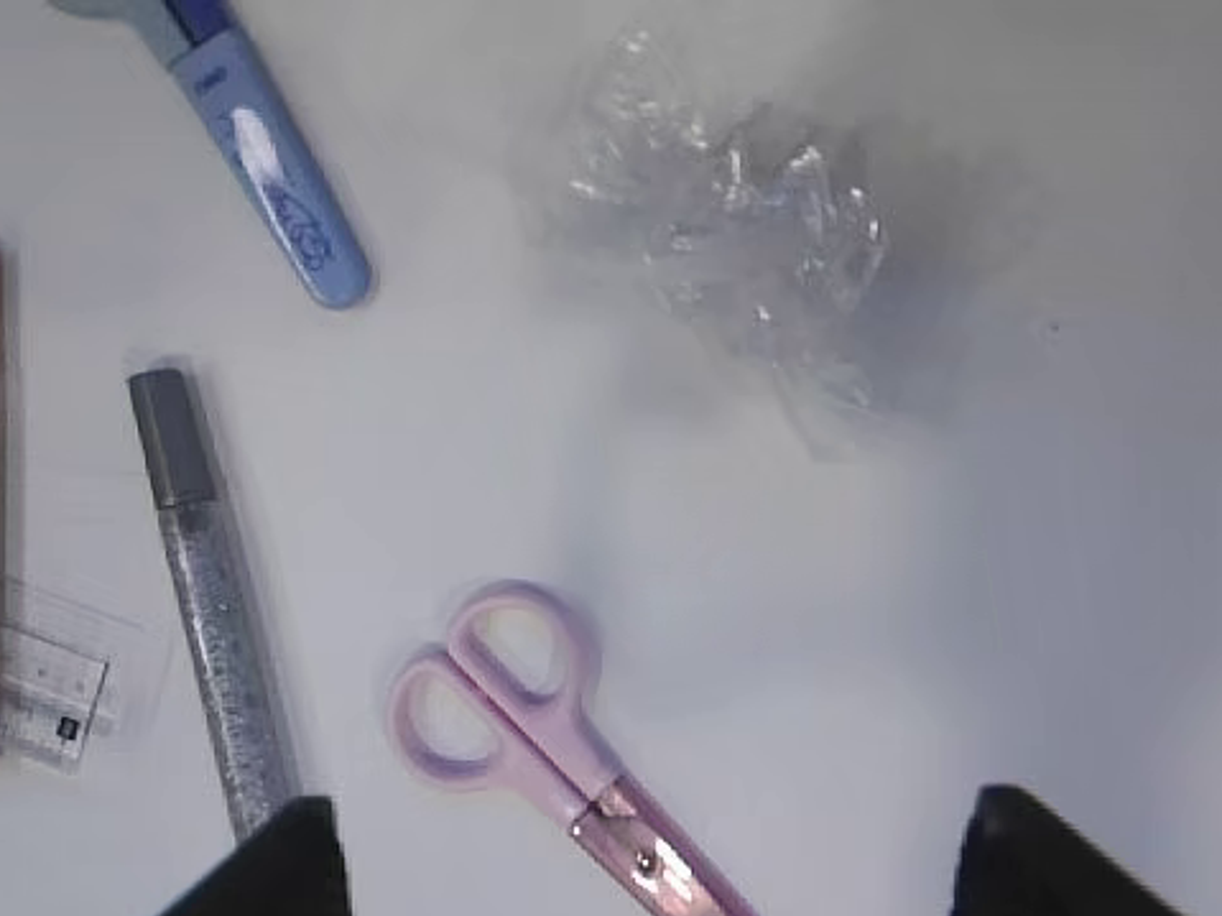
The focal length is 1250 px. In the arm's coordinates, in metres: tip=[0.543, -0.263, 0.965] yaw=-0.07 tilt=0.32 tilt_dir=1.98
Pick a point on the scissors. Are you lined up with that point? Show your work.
Scissors: pixel (552, 759)
Going straight down, the gripper lands at: (744, 572)
Error right in the image: about -0.045 m
Error up in the image: about -0.044 m
Image right, in the arm's axes = (cos(yaw), sin(yaw)) = (cos(-0.07), sin(-0.07)) = (0.998, -0.070)
Image up, in the arm's axes = (-sin(yaw), cos(yaw)) = (0.070, 0.998)
Move = error right * image right + error up * image up = -0.045 * (0.998, -0.070) + (-0.044) * (0.070, 0.998) = (-0.048, -0.041) m
Goal = tip + move = (0.543, -0.263) + (-0.048, -0.041) = (0.495, -0.304) m
Length of the move = sqrt((-0.048)^2 + (-0.041)^2) = 0.063 m
Lined up (within 0.02 m)? 0.063 >= 0.02, so no
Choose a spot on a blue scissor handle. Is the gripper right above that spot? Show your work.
Blue scissor handle: pixel (228, 82)
Going straight down, the gripper lands at: (744, 572)
Error right in the image: about -0.121 m
Error up in the image: about 0.112 m
Image right, in the arm's axes = (cos(yaw), sin(yaw)) = (cos(-0.07), sin(-0.07)) = (0.998, -0.070)
Image up, in the arm's axes = (-sin(yaw), cos(yaw)) = (0.070, 0.998)
Move = error right * image right + error up * image up = -0.121 * (0.998, -0.070) + 0.112 * (0.070, 0.998) = (-0.113, 0.120) m
Goal = tip + move = (0.543, -0.263) + (-0.113, 0.120) = (0.430, -0.143) m
Length of the move = sqrt((-0.113)^2 + 0.120^2) = 0.165 m
Lined up (within 0.02 m)? 0.165 >= 0.02, so no
